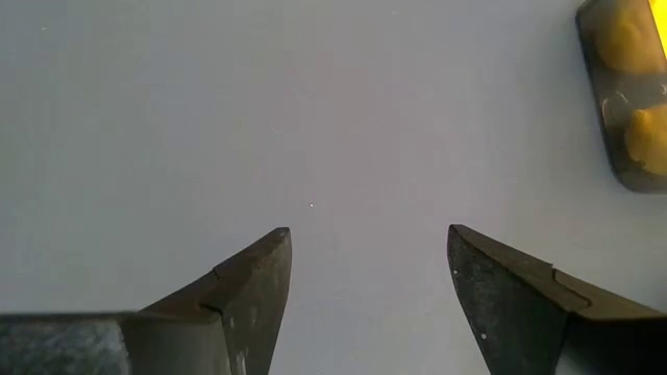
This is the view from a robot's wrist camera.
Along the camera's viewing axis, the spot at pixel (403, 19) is 0.28 m out.
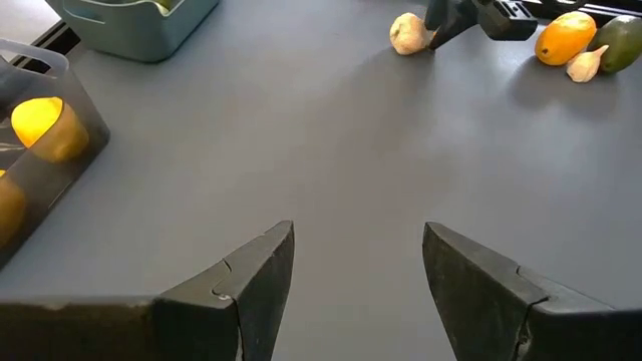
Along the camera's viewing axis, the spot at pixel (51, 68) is 0.29 m out.
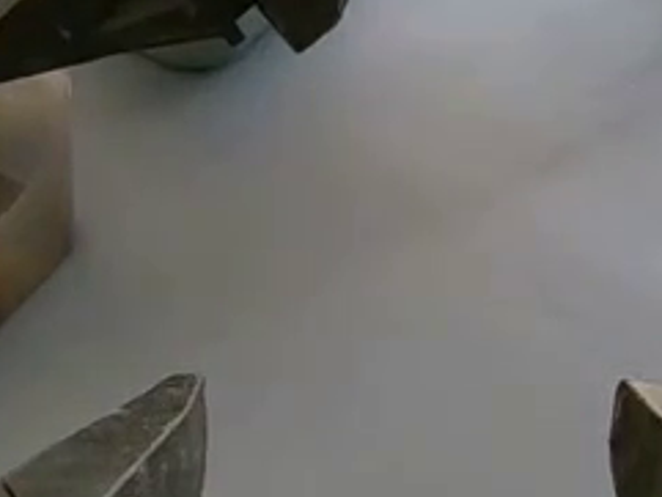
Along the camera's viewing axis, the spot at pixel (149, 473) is 0.08 m out.
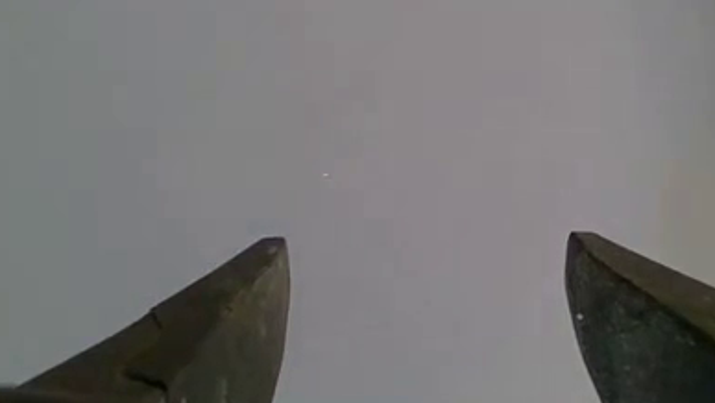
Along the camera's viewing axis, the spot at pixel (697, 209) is 0.24 m out.
